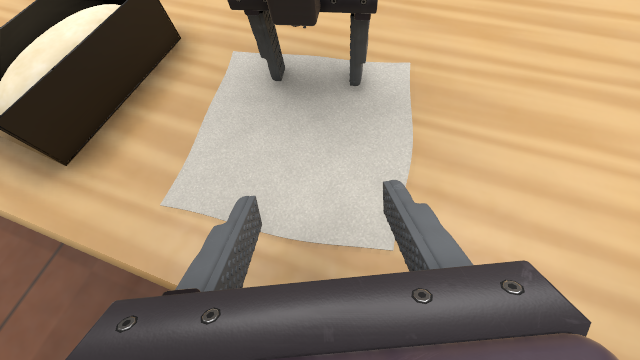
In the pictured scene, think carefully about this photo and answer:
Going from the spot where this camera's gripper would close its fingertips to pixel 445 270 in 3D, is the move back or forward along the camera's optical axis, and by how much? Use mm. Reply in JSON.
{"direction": "back", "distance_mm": 90}

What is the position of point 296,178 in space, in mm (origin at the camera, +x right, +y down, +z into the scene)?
(-20, -1, 247)

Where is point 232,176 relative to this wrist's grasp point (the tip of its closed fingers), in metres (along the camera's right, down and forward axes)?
(-0.078, -0.017, 0.089)

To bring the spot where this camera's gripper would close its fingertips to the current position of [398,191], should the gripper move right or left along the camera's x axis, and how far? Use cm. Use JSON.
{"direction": "right", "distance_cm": 3.9}

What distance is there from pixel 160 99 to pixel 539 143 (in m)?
0.367

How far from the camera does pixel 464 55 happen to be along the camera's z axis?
296mm

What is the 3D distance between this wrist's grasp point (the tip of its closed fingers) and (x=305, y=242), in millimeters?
70

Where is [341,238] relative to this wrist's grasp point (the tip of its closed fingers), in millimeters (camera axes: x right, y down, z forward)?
(16, 32, 57)

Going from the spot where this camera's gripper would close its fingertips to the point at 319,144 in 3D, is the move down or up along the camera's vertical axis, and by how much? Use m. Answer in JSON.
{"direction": "up", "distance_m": 0.046}

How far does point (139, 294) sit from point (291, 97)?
1.171m

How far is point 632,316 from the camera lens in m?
0.184

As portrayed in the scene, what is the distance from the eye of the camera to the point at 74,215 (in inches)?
9.82

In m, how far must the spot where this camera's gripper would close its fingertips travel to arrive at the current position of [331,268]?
0.072

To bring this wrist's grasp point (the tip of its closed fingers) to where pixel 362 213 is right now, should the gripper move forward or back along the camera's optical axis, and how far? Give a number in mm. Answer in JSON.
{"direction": "forward", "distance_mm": 64}

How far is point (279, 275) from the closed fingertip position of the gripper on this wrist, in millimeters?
82

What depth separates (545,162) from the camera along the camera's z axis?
0.236 meters

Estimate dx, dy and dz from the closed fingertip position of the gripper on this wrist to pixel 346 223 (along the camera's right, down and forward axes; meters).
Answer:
(0.021, 0.021, 0.062)

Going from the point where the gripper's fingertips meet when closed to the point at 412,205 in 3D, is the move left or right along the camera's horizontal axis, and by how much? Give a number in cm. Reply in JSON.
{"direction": "right", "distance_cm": 4.1}

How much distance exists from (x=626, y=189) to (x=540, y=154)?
62 millimetres

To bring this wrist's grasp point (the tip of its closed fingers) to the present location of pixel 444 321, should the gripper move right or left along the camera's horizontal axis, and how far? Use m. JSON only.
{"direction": "right", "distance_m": 0.026}
